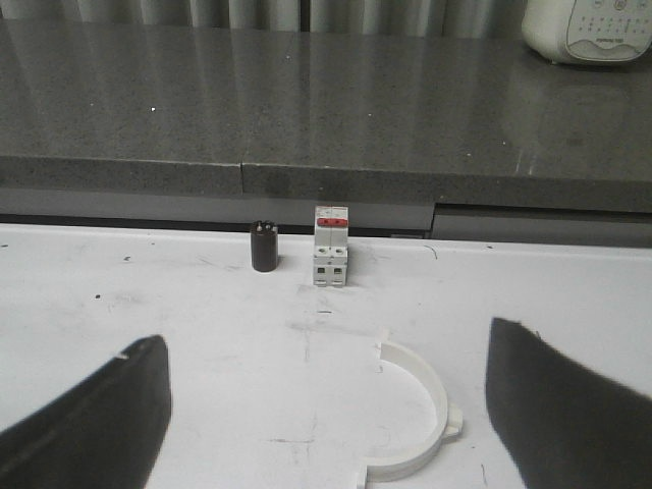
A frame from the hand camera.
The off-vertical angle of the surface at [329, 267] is 2 degrees.
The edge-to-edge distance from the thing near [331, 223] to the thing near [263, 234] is 4.1 centimetres.
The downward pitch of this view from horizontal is 36 degrees.
